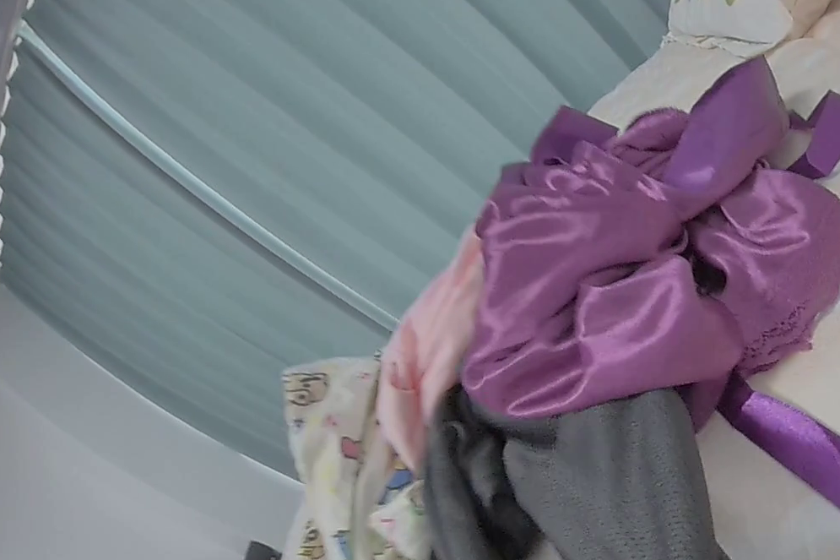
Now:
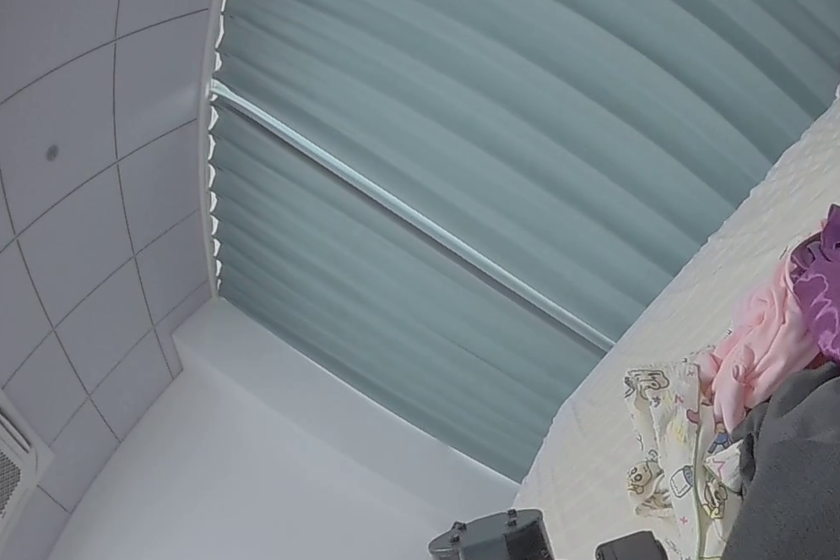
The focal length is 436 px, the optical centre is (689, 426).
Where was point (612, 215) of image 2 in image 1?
[408, 180]
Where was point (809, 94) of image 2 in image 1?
[638, 53]
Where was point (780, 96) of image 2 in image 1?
[606, 53]
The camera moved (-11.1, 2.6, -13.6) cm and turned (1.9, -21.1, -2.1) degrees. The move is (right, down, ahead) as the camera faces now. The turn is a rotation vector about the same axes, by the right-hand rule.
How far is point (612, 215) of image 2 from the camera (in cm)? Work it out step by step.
Match in image 1: (408, 180)
Lens distortion: too large to triangulate
Estimated depth ≈ 157.9 cm
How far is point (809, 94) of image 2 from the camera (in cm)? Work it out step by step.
Match in image 1: (638, 53)
Lens distortion: too large to triangulate
Estimated depth ≈ 117.7 cm
